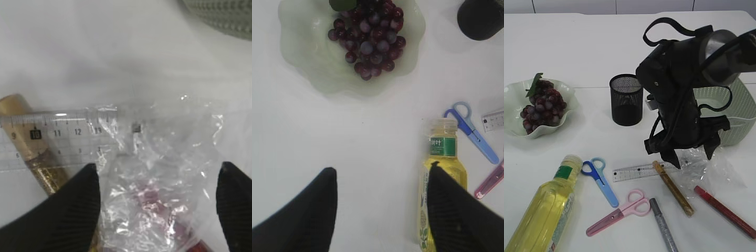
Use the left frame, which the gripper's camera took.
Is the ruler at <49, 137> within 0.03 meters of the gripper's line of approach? no
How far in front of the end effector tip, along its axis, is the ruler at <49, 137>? Along where the gripper points, the separation between its tips and the ruler at <49, 137> is 1.7 centimeters.
